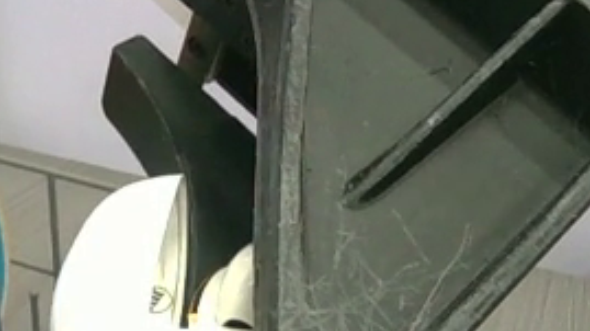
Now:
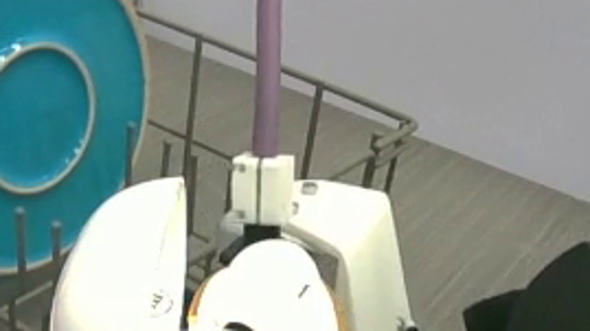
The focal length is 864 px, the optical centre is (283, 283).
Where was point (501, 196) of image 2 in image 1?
hidden
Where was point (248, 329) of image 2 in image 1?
moved
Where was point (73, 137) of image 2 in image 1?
out of view
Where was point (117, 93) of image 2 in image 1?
out of view
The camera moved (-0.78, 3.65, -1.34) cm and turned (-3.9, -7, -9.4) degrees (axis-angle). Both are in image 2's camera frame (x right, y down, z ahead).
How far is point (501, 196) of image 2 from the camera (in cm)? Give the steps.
In image 1: hidden, so can't triangulate
Depth ≈ 76.7 cm
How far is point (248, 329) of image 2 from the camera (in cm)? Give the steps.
In image 1: it moved, so can't triangulate
Depth ≈ 12.1 cm
